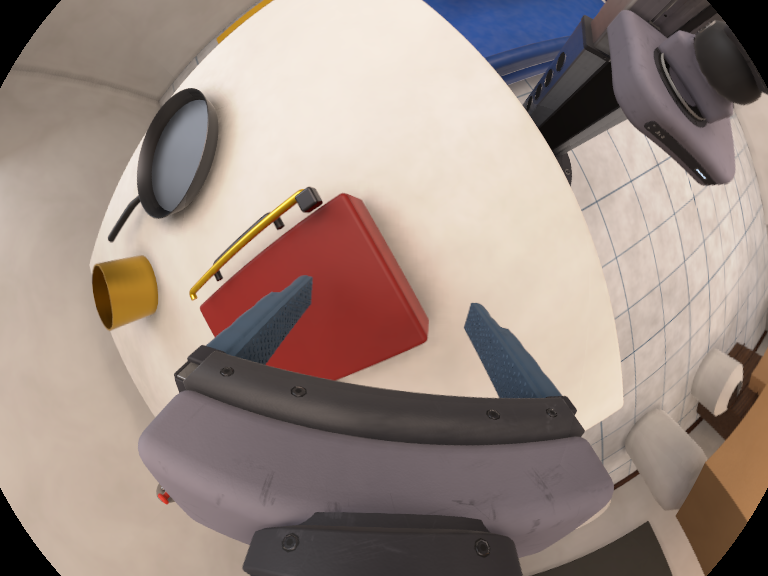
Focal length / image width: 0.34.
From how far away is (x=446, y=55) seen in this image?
25.3cm

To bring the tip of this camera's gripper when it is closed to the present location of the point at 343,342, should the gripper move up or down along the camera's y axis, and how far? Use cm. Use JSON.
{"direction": "down", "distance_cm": 4.8}

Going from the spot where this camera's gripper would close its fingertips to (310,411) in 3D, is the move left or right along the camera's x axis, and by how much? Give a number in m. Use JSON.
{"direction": "left", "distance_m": 0.025}

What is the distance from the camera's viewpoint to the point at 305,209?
231 millimetres

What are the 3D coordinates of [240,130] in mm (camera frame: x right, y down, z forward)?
(-235, -258, 327)

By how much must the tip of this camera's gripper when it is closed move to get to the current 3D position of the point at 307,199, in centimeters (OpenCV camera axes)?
(-7.7, -9.5, 2.0)

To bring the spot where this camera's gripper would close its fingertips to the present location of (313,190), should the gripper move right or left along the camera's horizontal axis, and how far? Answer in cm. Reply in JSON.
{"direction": "left", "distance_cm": 7.2}

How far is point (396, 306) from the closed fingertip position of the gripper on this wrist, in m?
0.056

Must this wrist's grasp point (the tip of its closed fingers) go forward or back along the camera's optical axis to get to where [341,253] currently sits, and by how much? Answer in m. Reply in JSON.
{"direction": "forward", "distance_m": 0.054}

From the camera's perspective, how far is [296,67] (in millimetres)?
290

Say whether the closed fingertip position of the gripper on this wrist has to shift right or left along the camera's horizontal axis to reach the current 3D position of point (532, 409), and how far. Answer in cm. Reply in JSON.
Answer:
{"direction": "right", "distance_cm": 4.4}

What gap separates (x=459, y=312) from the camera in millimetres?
328

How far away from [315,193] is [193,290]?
21.8 centimetres

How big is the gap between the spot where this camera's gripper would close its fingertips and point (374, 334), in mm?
78

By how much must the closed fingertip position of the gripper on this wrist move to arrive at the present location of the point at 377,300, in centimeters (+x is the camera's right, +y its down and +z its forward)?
(-1.2, 0.0, 5.8)

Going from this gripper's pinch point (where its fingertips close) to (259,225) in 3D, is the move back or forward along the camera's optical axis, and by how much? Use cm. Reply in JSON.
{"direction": "forward", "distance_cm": 3.8}

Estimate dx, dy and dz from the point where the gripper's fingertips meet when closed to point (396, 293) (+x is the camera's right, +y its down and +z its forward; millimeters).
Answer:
(7, -7, 53)

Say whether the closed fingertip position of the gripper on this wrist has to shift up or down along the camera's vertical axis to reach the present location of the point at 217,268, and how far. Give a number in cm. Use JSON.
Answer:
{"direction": "up", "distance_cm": 3.6}
